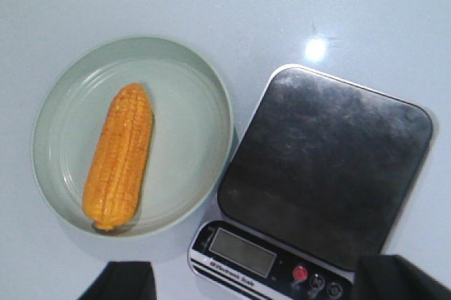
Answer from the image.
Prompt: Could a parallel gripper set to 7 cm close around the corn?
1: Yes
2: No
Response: 1

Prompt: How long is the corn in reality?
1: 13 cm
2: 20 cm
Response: 1

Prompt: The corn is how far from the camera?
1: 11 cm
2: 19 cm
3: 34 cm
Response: 3

